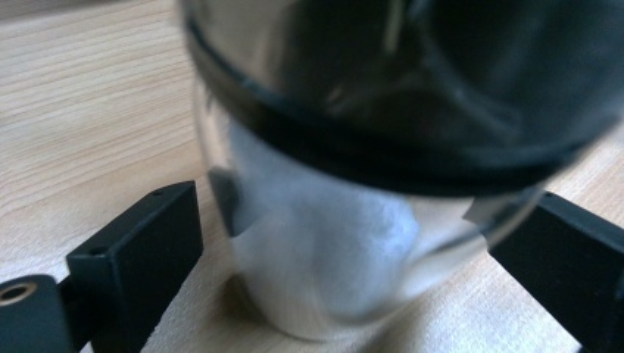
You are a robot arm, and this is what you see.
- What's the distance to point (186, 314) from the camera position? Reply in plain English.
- Around 105 millimetres.
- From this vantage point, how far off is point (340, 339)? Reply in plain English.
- That's 100 millimetres.
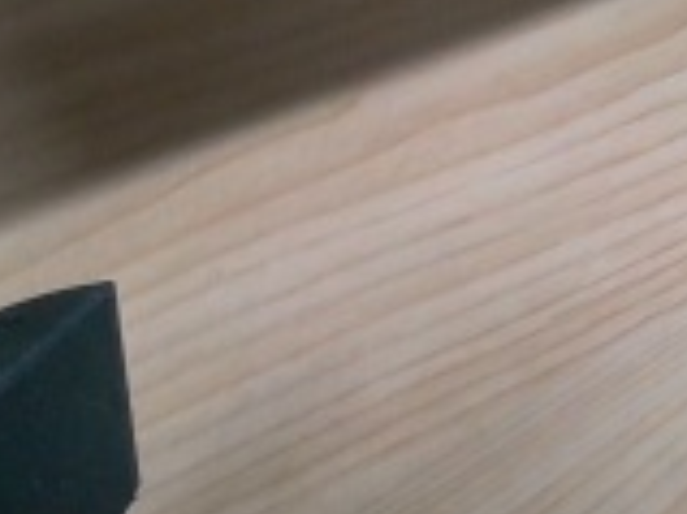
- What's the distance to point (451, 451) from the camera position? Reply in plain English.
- Around 182 millimetres.
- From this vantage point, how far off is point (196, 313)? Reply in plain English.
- That's 205 millimetres.
